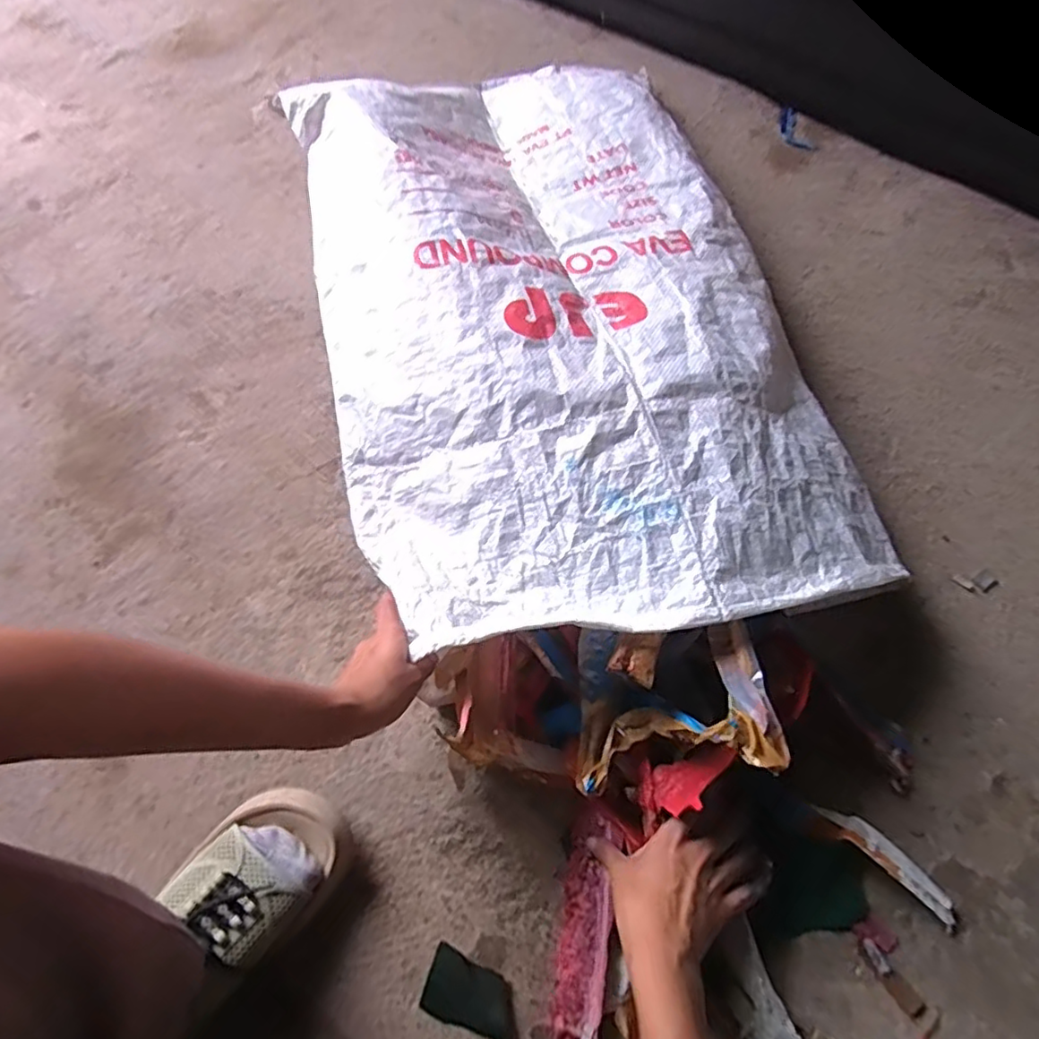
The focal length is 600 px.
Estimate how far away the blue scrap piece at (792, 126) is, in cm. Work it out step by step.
Endpoints: (781, 107), (804, 151)
True size ≈ 7.0 cm
Size in pixels = √((804 - 781)² + (151 - 107)²) = 50 px
Distance from the camera = focal length · true size / size in pixels = 600 · 7.0 / 50 = 84.0 cm
